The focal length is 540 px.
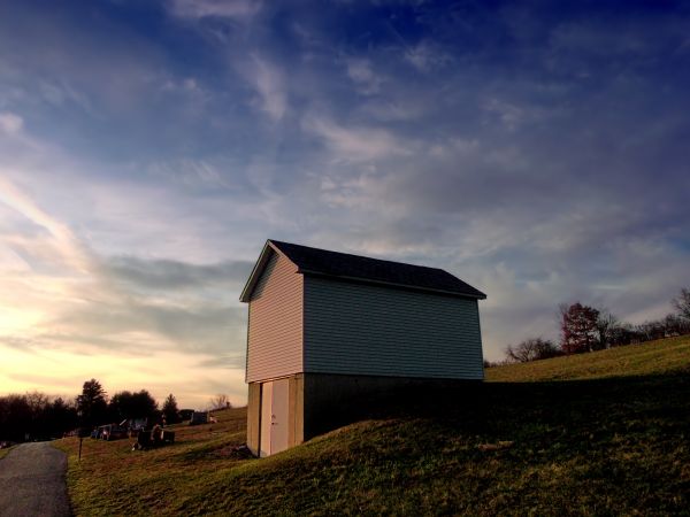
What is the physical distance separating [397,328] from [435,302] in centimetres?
289

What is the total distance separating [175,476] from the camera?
20.8 meters

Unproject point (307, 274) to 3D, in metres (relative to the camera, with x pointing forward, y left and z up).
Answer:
(23.70, 1.65, -0.68)

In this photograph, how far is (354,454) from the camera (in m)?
17.1

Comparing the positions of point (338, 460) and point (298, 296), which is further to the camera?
point (298, 296)

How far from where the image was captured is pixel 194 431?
4391cm

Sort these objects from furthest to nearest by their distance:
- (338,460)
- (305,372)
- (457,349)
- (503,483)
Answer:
(457,349) > (305,372) > (338,460) > (503,483)

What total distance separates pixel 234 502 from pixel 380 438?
5301mm

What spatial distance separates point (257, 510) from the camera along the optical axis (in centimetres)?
1416

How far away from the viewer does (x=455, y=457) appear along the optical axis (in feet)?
49.5

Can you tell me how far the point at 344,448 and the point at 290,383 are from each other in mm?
6674

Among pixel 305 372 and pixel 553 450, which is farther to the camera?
pixel 305 372

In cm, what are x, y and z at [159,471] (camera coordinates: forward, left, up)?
(2270, 785, -901)

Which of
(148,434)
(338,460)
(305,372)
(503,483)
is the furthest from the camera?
(148,434)

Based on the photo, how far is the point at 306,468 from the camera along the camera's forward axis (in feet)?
55.1

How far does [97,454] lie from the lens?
33812 mm

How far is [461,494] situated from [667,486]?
4261 millimetres

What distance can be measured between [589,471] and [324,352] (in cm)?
1275

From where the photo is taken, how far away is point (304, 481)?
15.6 meters

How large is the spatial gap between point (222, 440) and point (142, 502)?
14.1 meters

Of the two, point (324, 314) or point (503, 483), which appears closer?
point (503, 483)

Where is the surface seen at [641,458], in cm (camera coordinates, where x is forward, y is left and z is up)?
(1266, -698, -473)

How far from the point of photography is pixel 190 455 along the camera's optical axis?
86.3 feet
